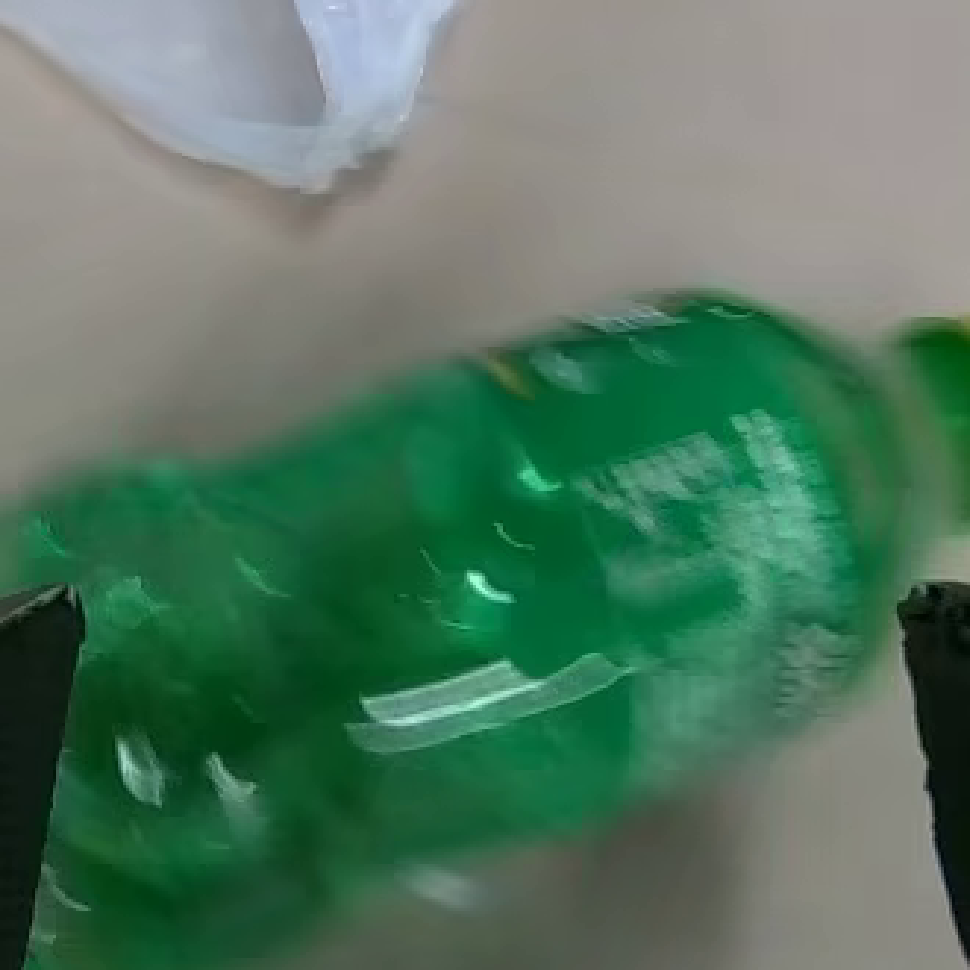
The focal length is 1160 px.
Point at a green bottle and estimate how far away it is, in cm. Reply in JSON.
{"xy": [457, 627], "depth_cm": 12.1}
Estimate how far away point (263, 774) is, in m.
0.119
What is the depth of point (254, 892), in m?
0.120
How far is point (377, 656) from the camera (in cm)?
12.0
